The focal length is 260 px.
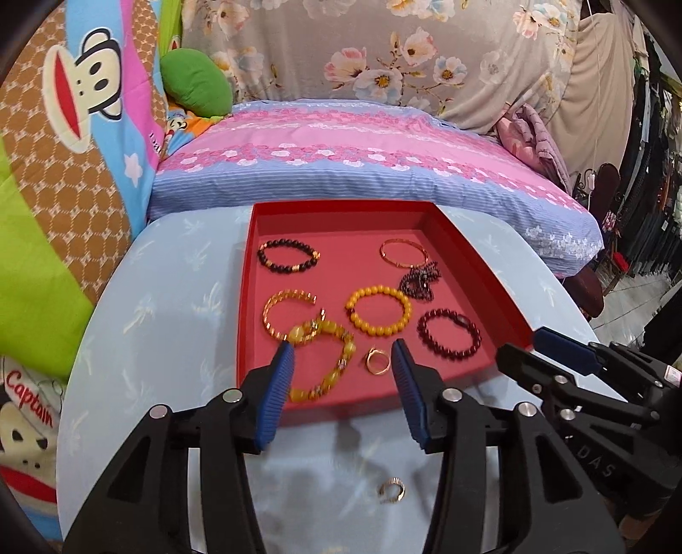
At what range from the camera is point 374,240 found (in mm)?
337

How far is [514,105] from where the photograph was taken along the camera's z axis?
2.718 ft

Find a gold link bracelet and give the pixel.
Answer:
(286, 311)

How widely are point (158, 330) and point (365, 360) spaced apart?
0.20 meters

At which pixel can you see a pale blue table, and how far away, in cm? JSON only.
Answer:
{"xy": [171, 264], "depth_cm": 27.4}

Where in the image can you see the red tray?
(252, 298)

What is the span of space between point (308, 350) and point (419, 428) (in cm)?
15.5

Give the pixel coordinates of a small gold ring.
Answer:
(377,361)

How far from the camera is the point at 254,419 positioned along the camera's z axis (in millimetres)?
69

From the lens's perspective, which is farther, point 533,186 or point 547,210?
point 533,186

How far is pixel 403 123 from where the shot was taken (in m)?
0.84

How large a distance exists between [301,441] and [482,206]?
521mm

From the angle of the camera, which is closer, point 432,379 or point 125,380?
point 432,379

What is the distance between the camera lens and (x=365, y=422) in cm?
17.5

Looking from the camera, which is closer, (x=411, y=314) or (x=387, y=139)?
(x=411, y=314)

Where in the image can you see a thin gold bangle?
(403, 252)

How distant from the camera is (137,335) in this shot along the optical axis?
0.20m

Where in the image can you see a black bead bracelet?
[288,256]

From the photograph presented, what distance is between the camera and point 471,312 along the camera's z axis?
10.23 inches

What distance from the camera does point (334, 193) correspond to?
43.9 centimetres

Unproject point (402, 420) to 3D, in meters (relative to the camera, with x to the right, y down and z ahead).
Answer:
(0.047, 0.111, 0.177)

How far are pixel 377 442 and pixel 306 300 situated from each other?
147 millimetres

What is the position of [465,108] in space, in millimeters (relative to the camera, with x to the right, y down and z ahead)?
(583, -789, 941)
